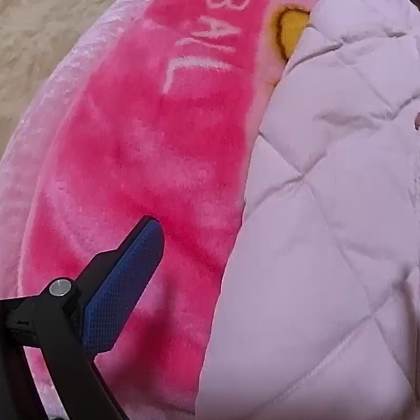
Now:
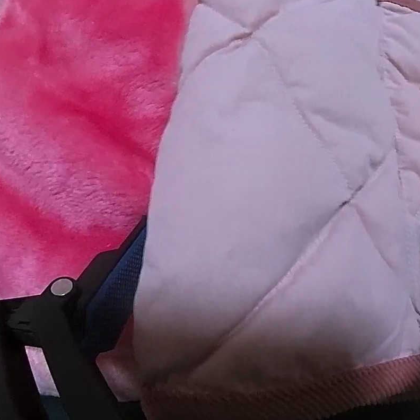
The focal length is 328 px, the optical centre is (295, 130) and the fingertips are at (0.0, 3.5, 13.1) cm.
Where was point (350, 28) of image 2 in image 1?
[388, 162]
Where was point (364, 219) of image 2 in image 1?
[381, 328]
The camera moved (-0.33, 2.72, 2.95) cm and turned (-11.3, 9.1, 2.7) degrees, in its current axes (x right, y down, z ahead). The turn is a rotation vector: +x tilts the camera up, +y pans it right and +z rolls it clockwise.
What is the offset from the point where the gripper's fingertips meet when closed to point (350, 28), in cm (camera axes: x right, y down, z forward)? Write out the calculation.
Match in image 1: (388, 162)
Lens distortion: too large to triangulate
Depth: about 13.8 cm
Right of the camera: about 2.4 cm
Down from the camera: about -4.5 cm
Offset = (right, down, depth) - fingertips = (2.4, -4.5, 13.8) - (0.0, 3.5, 13.1) = (2.4, -8.0, 0.7) cm
Would closing now pinch that exact spot? no
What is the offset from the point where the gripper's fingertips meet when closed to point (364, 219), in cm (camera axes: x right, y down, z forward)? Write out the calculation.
Match in image 1: (381, 328)
Lens distortion: too large to triangulate
Depth: about 9.7 cm
Right of the camera = (x - centre x) * depth / focal length = (364 - 295) * 9.7 / 328 = 2.0 cm
Down from the camera = (y - centre y) * depth / focal length = (219 - 130) * 9.7 / 328 = 2.6 cm
Offset = (right, down, depth) - fingertips = (2.0, 2.6, 9.7) - (0.0, 3.5, 13.1) = (2.0, -0.9, -3.4) cm
Would closing now pinch that exact spot? maybe
